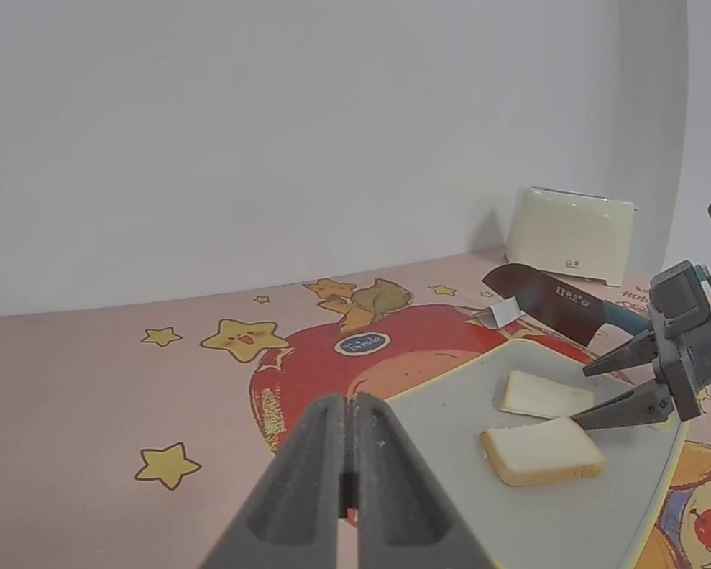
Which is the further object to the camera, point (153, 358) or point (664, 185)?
point (664, 185)

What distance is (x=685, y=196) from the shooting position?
111.4 centimetres

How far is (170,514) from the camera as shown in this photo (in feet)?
0.583

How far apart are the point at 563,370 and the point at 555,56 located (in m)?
0.863

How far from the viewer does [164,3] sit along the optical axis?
0.298 meters

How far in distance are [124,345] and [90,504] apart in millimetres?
180

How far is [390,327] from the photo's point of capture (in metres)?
0.433

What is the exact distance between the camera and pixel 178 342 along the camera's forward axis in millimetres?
342

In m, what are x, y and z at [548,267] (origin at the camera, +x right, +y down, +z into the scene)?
(0.369, -0.023, 0.675)

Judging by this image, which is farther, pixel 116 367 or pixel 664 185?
pixel 664 185

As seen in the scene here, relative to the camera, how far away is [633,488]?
8.26 inches

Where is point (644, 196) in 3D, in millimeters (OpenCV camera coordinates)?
(1152, -300, 1235)

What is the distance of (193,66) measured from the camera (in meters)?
0.344

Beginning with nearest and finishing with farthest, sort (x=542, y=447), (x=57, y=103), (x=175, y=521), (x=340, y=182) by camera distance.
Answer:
(x=175, y=521) < (x=542, y=447) < (x=57, y=103) < (x=340, y=182)

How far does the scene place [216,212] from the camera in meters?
0.424

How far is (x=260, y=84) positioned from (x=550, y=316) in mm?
464

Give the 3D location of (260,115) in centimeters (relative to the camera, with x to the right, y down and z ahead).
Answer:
(-11.6, -20.3, 41.4)

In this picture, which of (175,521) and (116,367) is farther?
(116,367)

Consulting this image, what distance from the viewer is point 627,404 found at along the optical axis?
236mm

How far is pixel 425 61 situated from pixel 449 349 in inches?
18.37

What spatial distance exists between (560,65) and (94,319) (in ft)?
3.754

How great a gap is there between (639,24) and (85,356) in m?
1.836

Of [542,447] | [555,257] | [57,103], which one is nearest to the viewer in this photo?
[542,447]
